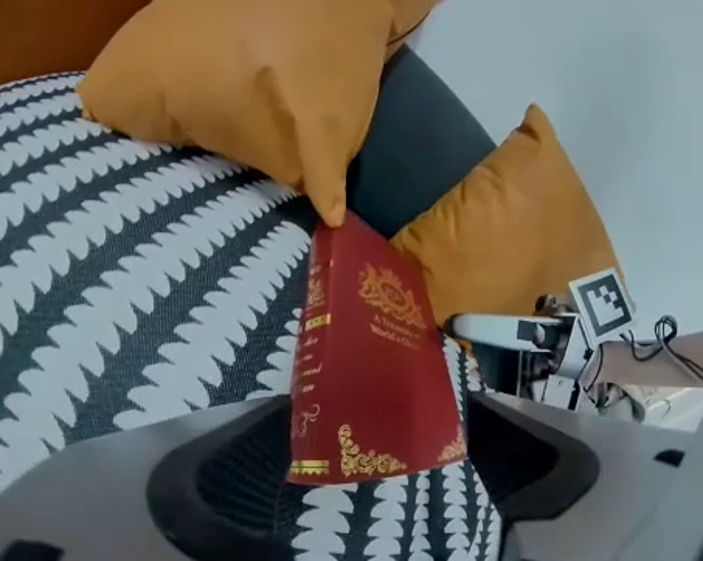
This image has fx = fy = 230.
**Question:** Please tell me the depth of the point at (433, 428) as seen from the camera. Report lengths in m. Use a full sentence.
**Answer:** The estimated depth of the point at (433, 428) from the camera is 0.180m.

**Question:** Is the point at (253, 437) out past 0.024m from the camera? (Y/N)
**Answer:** Y.

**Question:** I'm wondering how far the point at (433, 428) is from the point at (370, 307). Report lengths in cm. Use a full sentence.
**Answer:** A straight line from the point at (370, 307) to the point at (433, 428) would be 12.6cm long.

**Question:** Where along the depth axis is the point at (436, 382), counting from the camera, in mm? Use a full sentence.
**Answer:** The point at (436, 382) lies at roughly 223mm from the camera.

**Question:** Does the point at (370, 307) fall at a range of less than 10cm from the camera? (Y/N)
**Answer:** N.

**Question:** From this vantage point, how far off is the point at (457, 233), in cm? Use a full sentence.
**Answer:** The z-distance from the camera to the point at (457, 233) is 32.4cm.

